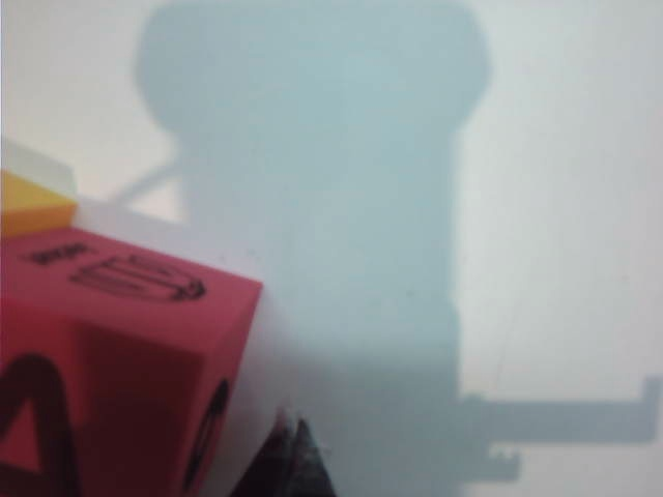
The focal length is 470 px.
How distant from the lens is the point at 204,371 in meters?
0.076

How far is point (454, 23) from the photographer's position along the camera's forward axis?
0.372ft

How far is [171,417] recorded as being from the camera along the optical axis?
0.250ft

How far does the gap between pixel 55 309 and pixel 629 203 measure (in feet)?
0.422

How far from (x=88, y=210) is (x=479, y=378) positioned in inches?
4.39

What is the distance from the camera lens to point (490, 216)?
0.121 metres

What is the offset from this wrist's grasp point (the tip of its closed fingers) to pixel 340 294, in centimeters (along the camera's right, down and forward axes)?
(1.0, -2.5, 2.9)

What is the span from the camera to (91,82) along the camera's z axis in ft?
0.381

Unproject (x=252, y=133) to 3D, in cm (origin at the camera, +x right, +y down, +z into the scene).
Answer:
(-2.1, -2.9, 11.8)

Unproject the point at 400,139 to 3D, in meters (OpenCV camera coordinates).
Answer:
(0.016, -0.027, 0.118)

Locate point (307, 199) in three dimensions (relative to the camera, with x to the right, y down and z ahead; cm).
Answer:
(-0.8, -1.2, 12.1)

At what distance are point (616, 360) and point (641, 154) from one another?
0.178 feet

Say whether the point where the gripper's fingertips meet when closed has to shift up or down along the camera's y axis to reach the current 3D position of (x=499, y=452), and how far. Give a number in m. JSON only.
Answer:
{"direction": "down", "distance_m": 0.020}

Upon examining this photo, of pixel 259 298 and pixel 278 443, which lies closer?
pixel 278 443

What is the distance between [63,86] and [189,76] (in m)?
0.031

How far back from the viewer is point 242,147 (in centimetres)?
11.9

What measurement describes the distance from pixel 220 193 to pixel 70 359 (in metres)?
0.057

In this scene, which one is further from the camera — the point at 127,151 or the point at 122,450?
the point at 127,151

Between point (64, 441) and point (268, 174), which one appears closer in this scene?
point (64, 441)

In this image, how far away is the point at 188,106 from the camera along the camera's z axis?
0.117 m

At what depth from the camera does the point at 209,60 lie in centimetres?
11.5

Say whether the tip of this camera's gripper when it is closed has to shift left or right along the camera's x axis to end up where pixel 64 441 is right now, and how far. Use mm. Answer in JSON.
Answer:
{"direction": "left", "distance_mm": 35}

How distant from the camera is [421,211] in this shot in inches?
4.76

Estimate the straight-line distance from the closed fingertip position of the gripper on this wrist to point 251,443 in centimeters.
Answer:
4.2

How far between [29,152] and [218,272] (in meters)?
0.056
